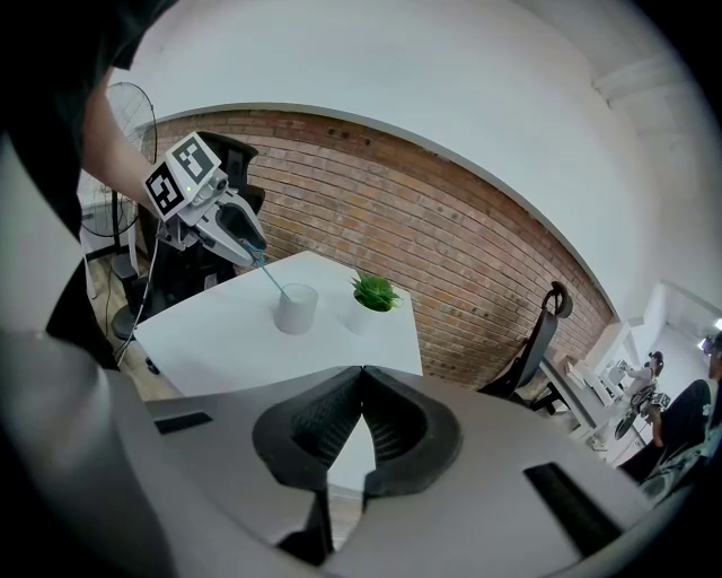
Find any cup and give the pixel.
=> (295, 309)
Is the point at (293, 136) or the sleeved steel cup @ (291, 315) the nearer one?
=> No sleeved steel cup visible
